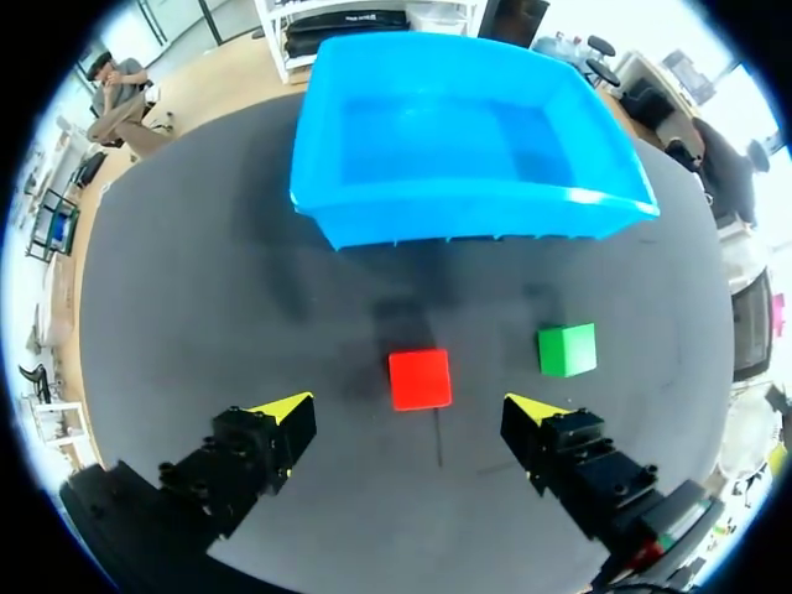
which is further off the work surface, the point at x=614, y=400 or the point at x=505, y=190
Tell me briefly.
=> The point at x=505, y=190 is higher.
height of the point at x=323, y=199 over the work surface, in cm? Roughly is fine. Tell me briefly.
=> It's 7 cm up.
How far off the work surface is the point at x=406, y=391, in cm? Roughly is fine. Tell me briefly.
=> It's 3 cm up.
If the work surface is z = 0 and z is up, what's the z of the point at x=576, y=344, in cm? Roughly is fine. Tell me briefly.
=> It's 3 cm up.
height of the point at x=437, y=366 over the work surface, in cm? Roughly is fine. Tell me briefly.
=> Its height is 3 cm.
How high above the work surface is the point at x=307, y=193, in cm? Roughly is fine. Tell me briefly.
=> Its height is 7 cm.
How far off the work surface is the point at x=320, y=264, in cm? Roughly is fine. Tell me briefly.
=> It's 0 cm up.
